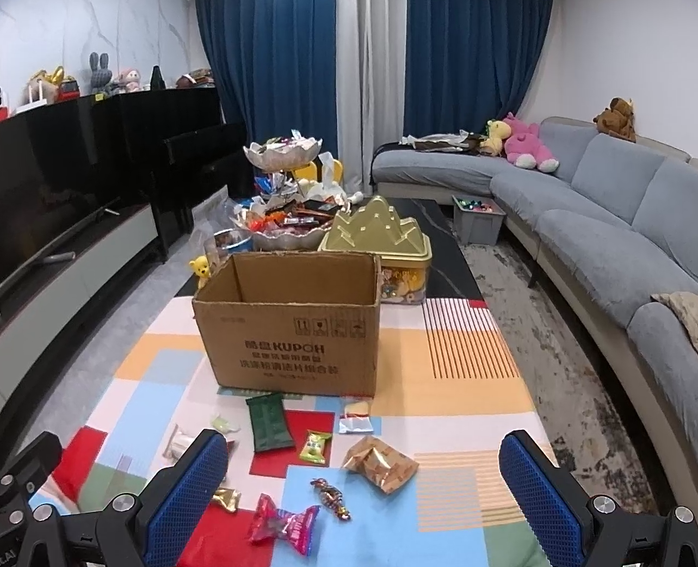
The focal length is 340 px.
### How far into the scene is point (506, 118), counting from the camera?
about 94.4 in

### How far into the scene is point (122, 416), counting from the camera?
about 16.3 in

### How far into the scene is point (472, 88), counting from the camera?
about 94.3 in

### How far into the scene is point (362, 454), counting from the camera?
about 13.1 in

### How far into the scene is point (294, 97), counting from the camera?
about 98.5 in

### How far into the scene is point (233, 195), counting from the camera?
about 99.6 in

